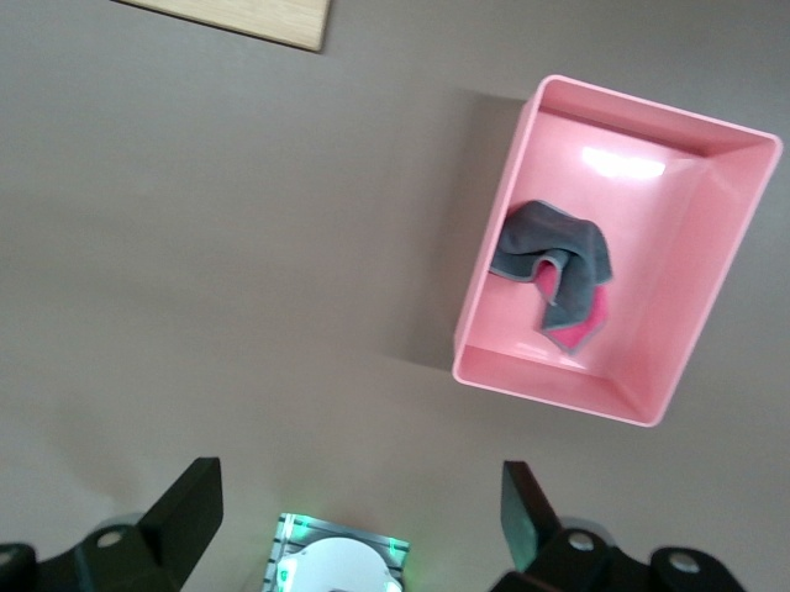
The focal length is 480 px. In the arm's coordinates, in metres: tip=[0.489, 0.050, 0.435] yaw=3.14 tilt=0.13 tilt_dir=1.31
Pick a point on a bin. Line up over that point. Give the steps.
Bin: at (556, 392)
Spot straight below the gripper: (397, 261)
Gap right in the picture ≈ 0.182 m
Gap up in the picture ≈ -0.141 m
Picture right, in the arm's axes = (cos(yaw), sin(yaw)) = (cos(3.14), sin(3.14)) = (-1.000, 0.002)
Picture up, in the arm's axes = (-sin(yaw), cos(yaw)) = (-0.002, -1.000)
Move = gap right * picture right + gap up * picture up = 0.182 * (-1.000, 0.002) + (-0.141) * (-0.002, -1.000) = (-0.182, 0.141) m
New position = tip + move = (0.489, 0.050) + (-0.182, 0.141) = (0.307, 0.191) m
Length of the move = sqrt((-0.182)^2 + 0.141^2) = 0.230 m
Lined up before the move (within 0.02 m)? 0.230 >= 0.02, so no
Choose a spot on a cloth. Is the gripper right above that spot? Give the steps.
Cloth: at (556, 271)
Spot straight below the gripper: (397, 261)
Gap right in the picture ≈ 0.174 m
Gap up in the picture ≈ -0.001 m
Picture right, in the arm's axes = (cos(yaw), sin(yaw)) = (cos(3.14), sin(3.14)) = (-1.000, 0.002)
Picture up, in the arm's axes = (-sin(yaw), cos(yaw)) = (-0.002, -1.000)
Move = gap right * picture right + gap up * picture up = 0.174 * (-1.000, 0.002) + (-0.001) * (-0.002, -1.000) = (-0.174, 0.001) m
New position = tip + move = (0.489, 0.050) + (-0.174, 0.001) = (0.315, 0.051) m
Length of the move = sqrt((-0.174)^2 + 0.001^2) = 0.174 m
Lined up (within 0.02 m)? 0.174 >= 0.02, so no
